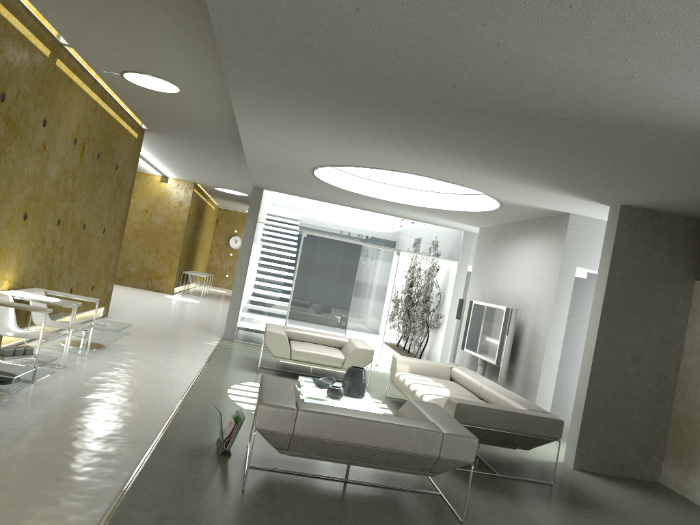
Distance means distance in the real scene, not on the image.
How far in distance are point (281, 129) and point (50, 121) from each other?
271 centimetres

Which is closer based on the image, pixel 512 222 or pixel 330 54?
pixel 330 54

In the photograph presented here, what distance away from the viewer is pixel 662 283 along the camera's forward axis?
6.19m

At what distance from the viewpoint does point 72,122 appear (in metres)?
7.13

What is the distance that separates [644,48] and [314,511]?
3101 millimetres

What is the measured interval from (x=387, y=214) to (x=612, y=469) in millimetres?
5973

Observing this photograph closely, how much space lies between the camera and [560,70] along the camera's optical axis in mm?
3091

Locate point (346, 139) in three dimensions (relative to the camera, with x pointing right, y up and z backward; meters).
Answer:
(-0.03, 1.13, -5.58)

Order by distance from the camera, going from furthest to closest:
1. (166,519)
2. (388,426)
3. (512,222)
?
(512,222) → (388,426) → (166,519)

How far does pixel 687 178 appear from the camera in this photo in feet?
15.3

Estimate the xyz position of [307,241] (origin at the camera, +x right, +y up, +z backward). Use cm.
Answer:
(-74, 37, -1070)

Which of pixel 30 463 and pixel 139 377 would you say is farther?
pixel 139 377

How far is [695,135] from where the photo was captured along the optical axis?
3673mm

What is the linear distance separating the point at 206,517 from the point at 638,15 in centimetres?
324

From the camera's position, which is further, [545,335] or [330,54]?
[545,335]

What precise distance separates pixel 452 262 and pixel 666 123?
796 cm

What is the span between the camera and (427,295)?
1274 cm

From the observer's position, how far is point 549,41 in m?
2.79

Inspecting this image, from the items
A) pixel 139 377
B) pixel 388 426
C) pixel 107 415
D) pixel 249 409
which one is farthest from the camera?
pixel 139 377

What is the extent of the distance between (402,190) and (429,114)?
15.6ft

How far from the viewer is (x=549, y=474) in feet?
18.6

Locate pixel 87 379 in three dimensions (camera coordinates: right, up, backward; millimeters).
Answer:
(-2571, -1140, -5929)

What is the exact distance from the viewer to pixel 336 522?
3.64 meters
